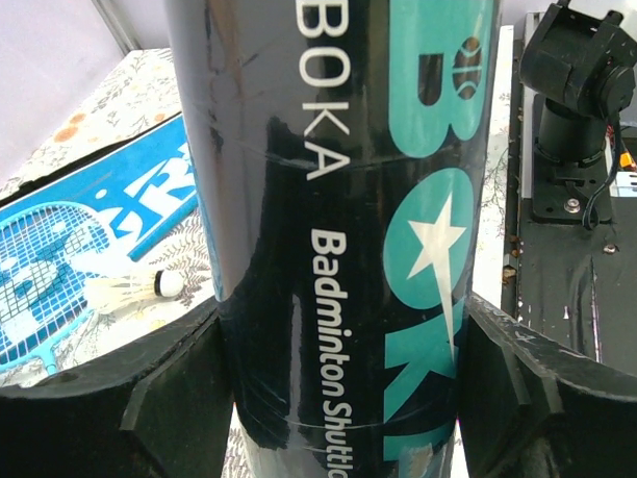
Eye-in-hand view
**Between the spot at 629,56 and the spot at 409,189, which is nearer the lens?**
The spot at 409,189.

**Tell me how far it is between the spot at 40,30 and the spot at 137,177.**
35.5 cm.

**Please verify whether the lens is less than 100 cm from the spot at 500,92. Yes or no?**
Yes.

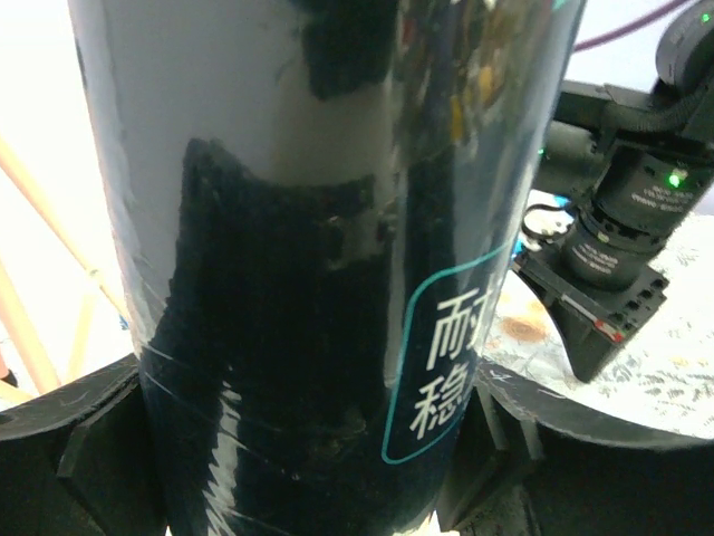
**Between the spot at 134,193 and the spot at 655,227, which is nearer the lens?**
The spot at 134,193.

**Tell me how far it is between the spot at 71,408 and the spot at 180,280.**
3.6 cm.

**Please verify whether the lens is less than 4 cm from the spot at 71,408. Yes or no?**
No.

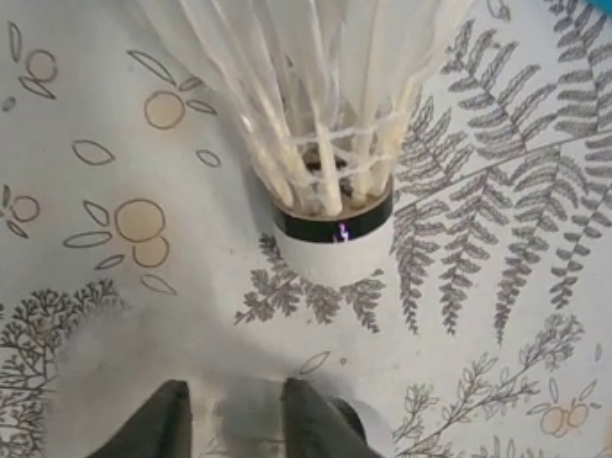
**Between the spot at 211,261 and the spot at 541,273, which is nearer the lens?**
The spot at 211,261.

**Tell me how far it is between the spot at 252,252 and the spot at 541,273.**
9.1 cm.

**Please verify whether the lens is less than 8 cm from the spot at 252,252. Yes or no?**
No.

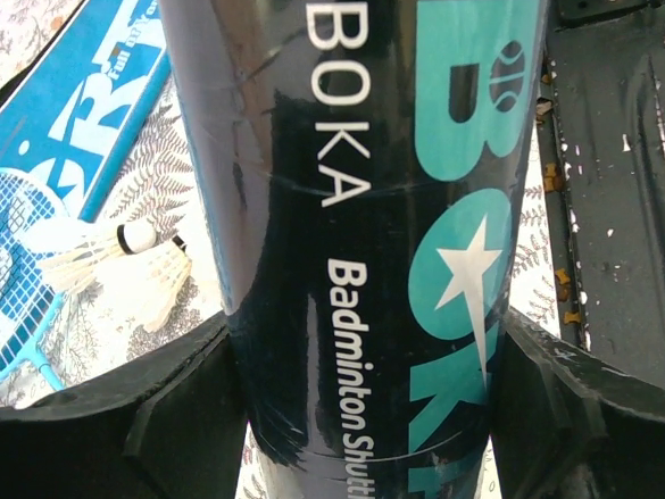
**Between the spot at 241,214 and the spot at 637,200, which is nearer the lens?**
The spot at 241,214.

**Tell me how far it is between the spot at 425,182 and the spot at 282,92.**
2.4 cm.

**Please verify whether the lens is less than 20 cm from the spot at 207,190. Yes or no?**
Yes.

